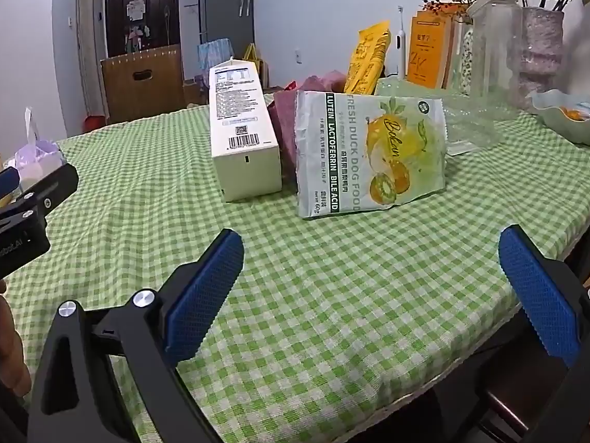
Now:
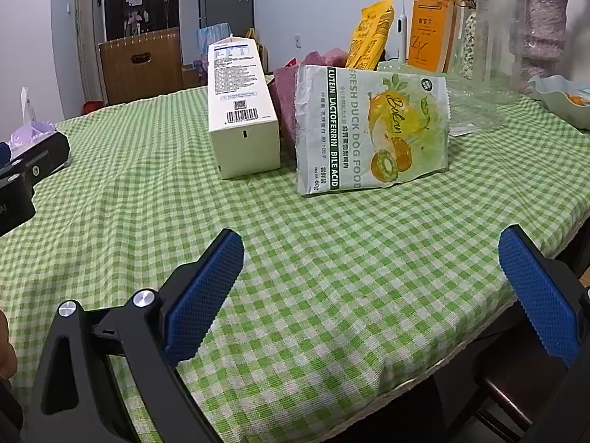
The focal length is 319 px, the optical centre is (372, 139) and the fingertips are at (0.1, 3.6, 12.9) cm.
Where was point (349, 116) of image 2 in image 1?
[348, 141]
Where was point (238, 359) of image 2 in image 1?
[244, 376]
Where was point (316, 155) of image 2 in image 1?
[316, 180]
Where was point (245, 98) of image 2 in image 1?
[246, 124]
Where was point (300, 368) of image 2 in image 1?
[303, 385]
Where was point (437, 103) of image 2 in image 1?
[434, 126]
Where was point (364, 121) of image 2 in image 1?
[362, 145]
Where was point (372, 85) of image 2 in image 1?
[370, 110]
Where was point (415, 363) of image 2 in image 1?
[411, 380]
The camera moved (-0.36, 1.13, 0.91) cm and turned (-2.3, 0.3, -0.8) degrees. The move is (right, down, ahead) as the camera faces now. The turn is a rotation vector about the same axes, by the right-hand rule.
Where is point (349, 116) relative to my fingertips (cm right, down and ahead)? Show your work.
Match in image 1: (348, 141)
Lens distortion: small
Without the rotation = (348, 141) rotated by (2.3, -0.3, 0.8) degrees = (346, 128)
Parallax in y = 128 - 116 = 12 px
Pixels from centre = 128 - 139 = -11 px
Depth = (focal length × move down - pixels from centre × move ahead) / parallax = (319 × 1.13 - (-11) × 0.91) / 12 = (360.47 - (-10.01)) / 12 = 370.48 / 12 = 30.9 cm
Right of the camera = (x - centre x) × depth / focal length = (349 - 372) × 30.9 / 319 = -2.2 cm
Down from the camera = (y - centre y) × depth / focal length = (116 - 139) × 30.9 / 319 = -2.2 cm
Offset = (right, down, depth) - fingertips = (-2.2, -2.2, 30.9) - (0.1, 3.6, 12.9) = (-2.3, -5.8, 18.0) cm
Is that point where the fingertips would close? no
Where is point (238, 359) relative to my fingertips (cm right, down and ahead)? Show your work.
Match in image 1: (244, 376)
Lens distortion: too large to triangulate
Depth by eye ≈ 13.8 cm
Right of the camera ≈ -7.6 cm
Down from the camera ≈ 12.5 cm
Offset = (right, down, depth) - fingertips = (-7.6, 12.5, 13.8) - (0.1, 3.6, 12.9) = (-7.7, 8.9, 0.9) cm
Is that point where the fingertips would close? no
